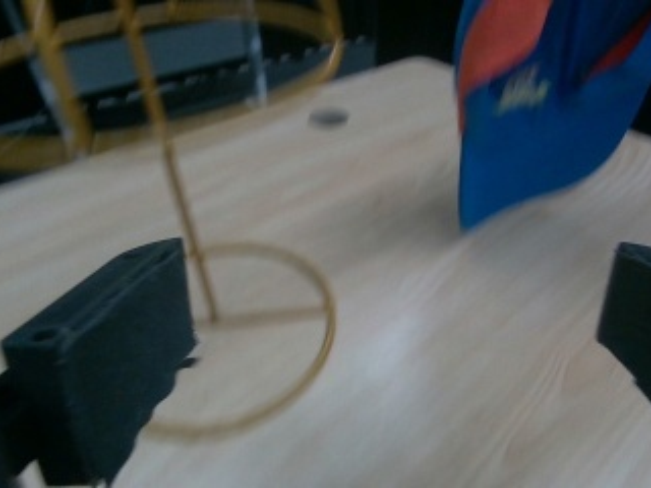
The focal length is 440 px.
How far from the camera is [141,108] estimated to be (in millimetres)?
2008

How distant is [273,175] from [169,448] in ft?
0.913

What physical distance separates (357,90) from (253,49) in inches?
52.71

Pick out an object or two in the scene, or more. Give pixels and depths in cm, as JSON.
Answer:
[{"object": "cap", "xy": [554, 100], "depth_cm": 28.2}]

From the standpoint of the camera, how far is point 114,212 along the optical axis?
1.371 feet

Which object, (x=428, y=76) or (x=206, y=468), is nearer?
(x=206, y=468)

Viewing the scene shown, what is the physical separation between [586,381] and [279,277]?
220 millimetres

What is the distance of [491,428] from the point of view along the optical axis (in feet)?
0.797

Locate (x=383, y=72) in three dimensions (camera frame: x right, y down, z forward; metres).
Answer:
(0.088, -0.260, 0.664)

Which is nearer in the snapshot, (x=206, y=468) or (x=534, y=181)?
(x=206, y=468)

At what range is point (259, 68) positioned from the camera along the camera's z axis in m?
1.834

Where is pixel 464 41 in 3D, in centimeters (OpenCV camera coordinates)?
(7.4, -10.8, 22.9)

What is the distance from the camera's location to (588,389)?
0.841ft

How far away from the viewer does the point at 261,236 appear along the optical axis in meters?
0.381

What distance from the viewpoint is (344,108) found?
0.570 metres

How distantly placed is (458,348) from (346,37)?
8.681 ft

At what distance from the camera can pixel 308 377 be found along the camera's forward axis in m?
0.274

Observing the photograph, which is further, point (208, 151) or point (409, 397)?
point (208, 151)
